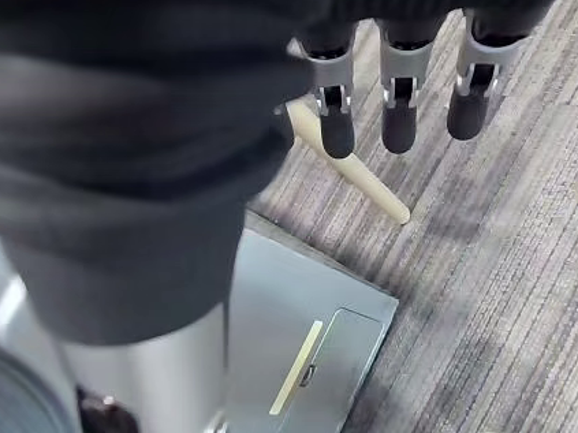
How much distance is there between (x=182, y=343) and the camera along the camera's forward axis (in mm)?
78

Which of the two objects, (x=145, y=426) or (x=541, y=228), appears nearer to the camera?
(x=145, y=426)

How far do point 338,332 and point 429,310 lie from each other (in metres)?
0.12

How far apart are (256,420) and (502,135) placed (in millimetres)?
397

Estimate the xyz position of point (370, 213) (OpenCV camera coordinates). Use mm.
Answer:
(108, -4, 557)

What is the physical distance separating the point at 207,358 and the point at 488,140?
1.610 feet

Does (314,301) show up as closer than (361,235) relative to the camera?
Yes

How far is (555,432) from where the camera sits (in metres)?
0.36

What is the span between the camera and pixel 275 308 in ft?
1.12

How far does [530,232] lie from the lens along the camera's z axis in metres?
0.42

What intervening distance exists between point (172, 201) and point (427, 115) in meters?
0.55

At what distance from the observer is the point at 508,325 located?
1.339 ft

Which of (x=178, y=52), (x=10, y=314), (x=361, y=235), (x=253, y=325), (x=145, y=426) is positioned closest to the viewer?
(x=178, y=52)

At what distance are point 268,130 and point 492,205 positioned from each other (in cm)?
45.3

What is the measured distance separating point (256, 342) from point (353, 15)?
29.1 cm

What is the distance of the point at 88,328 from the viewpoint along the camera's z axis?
0.233 ft

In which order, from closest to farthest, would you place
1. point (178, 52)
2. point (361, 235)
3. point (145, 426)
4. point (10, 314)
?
1. point (178, 52)
2. point (145, 426)
3. point (10, 314)
4. point (361, 235)

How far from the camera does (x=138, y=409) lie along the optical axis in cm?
8.2

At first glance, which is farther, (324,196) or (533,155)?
(324,196)

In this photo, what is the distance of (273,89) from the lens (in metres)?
0.06

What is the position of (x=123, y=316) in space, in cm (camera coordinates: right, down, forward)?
(-2.6, 1.6, 7.0)

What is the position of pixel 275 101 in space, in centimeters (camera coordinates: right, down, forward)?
(-0.2, -1.7, 6.5)

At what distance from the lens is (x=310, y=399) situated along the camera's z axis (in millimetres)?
405
